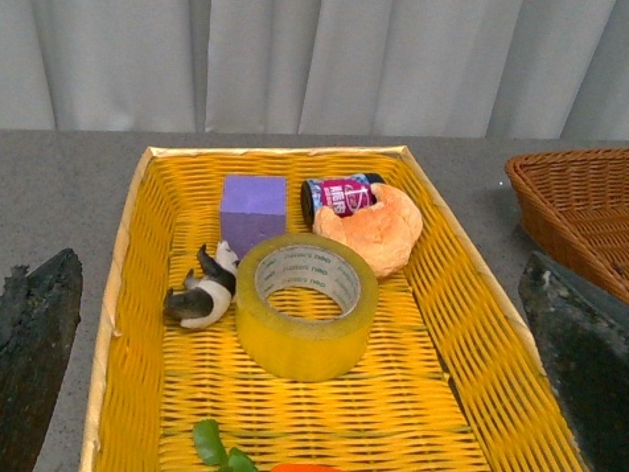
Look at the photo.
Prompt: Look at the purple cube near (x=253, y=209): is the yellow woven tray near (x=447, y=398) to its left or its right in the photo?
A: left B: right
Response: B

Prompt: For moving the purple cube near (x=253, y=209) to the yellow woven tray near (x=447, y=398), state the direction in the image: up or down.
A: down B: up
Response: A

